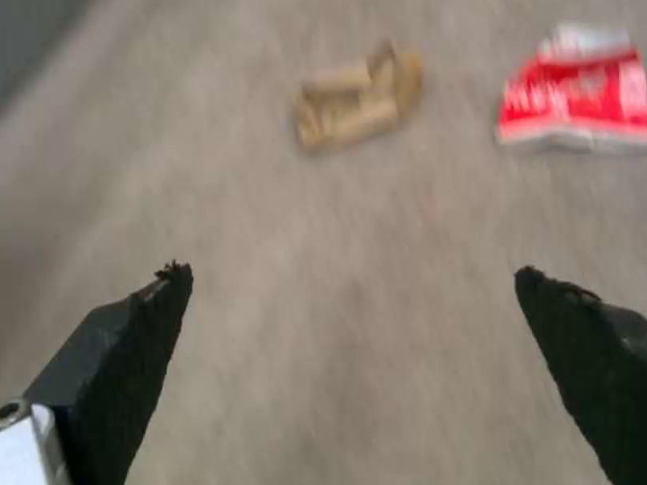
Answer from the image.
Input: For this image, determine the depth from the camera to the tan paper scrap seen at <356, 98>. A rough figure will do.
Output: Around 51 centimeters
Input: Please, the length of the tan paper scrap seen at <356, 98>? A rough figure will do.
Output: Around 18 centimeters
